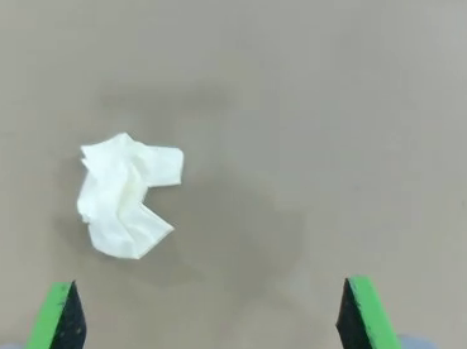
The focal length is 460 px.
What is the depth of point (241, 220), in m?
0.289
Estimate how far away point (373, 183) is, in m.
0.299
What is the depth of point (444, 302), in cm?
30.7
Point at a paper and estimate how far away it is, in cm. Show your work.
Location: (124, 168)
Edge pixels: (125, 256), (133, 140)
Span in pixels = sqrt((133 - 125)^2 + (256 - 140)^2) = 116 px
Physical span ≈ 6.8 cm
Distance = focal length * physical span / span in pixels = 460 * 6.8 / 116 = 27.0 cm
